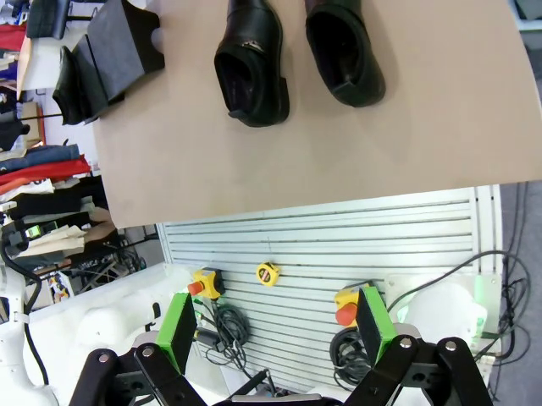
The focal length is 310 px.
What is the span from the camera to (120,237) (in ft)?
9.77

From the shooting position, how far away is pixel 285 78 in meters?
0.48

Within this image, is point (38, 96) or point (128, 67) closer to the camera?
point (128, 67)

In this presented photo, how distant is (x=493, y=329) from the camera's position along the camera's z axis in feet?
1.48

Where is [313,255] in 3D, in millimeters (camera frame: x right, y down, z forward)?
(99, 107, 699)

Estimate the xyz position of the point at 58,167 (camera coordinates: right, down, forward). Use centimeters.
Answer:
(-123.7, -23.7, 148.5)

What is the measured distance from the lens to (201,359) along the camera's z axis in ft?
3.63

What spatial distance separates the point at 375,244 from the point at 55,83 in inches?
148.28

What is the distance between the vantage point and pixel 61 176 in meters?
1.51

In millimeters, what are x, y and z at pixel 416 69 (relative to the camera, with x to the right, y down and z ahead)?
(197, -188, 355)

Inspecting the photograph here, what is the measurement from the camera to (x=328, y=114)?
45.4cm

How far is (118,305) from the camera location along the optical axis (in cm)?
79.5

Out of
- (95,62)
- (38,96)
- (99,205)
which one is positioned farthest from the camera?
(38,96)

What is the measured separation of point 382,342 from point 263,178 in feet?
1.56

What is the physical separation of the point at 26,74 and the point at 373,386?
12.425 ft

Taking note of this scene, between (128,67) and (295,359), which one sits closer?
(128,67)

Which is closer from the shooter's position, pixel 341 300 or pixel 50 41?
pixel 341 300

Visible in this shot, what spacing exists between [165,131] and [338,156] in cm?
44.9

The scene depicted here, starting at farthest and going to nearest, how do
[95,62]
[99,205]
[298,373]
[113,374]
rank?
1. [99,205]
2. [298,373]
3. [95,62]
4. [113,374]

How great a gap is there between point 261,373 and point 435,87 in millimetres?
722

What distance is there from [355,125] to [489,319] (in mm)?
446

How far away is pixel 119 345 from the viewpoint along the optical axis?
730 mm

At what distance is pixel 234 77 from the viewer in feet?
1.49
